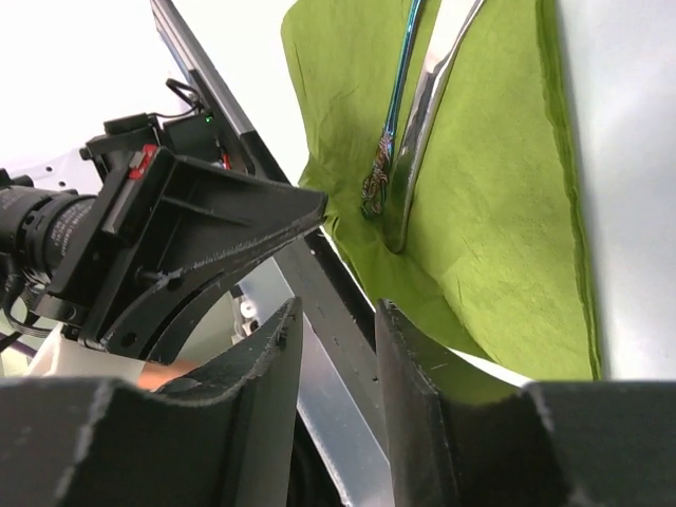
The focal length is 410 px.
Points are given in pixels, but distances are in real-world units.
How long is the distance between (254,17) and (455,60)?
0.226 meters

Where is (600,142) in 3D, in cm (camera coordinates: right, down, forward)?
(7.6, -3.4, 12.1)

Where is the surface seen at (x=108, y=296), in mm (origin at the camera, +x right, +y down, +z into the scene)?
(-109, 19, 190)

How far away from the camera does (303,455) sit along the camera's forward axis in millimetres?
1020

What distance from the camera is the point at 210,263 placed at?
0.658 feet

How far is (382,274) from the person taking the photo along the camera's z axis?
0.832 feet

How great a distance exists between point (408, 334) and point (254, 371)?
4.1 cm

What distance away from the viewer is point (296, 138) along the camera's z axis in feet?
1.088

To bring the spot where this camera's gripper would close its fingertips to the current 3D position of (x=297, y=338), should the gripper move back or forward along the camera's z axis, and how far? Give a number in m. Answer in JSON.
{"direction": "back", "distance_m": 0.029}

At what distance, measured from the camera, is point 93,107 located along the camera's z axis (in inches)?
28.62

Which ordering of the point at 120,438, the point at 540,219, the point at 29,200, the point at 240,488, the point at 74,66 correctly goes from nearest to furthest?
the point at 120,438
the point at 240,488
the point at 540,219
the point at 29,200
the point at 74,66

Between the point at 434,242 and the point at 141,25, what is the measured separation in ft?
2.316

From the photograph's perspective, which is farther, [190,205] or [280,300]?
[280,300]

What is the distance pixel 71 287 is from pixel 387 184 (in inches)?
6.43

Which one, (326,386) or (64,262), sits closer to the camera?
(64,262)

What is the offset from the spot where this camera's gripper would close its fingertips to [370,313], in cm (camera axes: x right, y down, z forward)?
(2.4, 3.0, 19.2)

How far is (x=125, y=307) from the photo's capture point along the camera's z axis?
194 millimetres

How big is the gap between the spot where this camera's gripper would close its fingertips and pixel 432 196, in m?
0.080

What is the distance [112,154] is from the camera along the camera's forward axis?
0.440 m

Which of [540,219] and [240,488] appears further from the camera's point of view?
[540,219]

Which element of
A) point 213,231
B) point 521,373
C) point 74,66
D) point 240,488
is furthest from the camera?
point 74,66

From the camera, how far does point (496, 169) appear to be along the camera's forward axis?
157 millimetres

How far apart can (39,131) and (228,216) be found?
71.5 cm

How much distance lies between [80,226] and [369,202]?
15.4 cm

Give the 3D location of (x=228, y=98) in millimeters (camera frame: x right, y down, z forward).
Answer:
(-132, -182, 475)

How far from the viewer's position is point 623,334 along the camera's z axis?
0.137m

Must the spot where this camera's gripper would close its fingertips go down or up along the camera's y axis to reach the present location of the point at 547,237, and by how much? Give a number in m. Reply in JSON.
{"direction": "up", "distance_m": 0.024}
